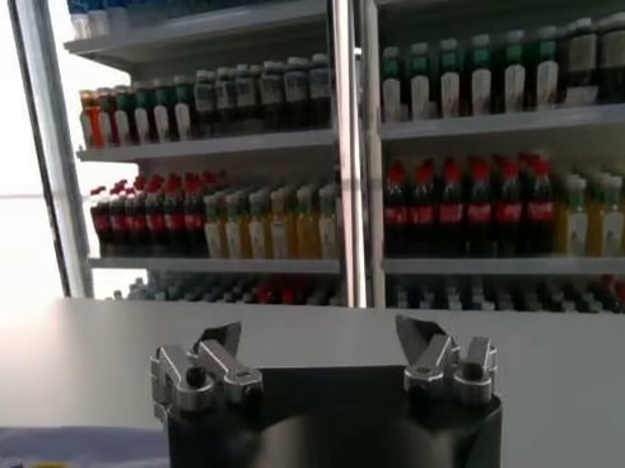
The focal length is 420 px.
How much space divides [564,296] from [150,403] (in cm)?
111.1

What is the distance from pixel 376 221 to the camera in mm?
1107

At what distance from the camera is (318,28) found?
124.7cm

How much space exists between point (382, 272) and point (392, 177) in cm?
25.8

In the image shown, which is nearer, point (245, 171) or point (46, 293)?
point (245, 171)

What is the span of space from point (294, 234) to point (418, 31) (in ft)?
2.362

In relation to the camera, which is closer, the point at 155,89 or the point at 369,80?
the point at 369,80

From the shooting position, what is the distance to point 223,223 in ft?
4.162

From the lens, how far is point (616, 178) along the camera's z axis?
3.191 ft

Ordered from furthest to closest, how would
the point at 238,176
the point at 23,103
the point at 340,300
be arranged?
the point at 23,103
the point at 238,176
the point at 340,300

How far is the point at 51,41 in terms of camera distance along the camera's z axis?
1.979 metres

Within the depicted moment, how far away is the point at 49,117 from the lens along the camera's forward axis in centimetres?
208.0

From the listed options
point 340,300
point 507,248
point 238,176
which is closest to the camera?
point 507,248

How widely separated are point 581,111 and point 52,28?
2.211 meters

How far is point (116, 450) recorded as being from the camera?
36.4 centimetres

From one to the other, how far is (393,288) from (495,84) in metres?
0.641

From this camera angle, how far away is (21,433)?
0.389 metres

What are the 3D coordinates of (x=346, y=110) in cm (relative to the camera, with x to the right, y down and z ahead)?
(8.1, -29.2, 98.5)

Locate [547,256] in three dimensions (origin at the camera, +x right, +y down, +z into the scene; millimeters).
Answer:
(581, 55, 1026)

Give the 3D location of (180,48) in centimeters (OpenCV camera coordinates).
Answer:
(-43.1, -60.2, 135.1)

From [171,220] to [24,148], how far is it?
1.404 meters

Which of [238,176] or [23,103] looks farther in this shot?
[23,103]

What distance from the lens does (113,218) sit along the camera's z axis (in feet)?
4.463
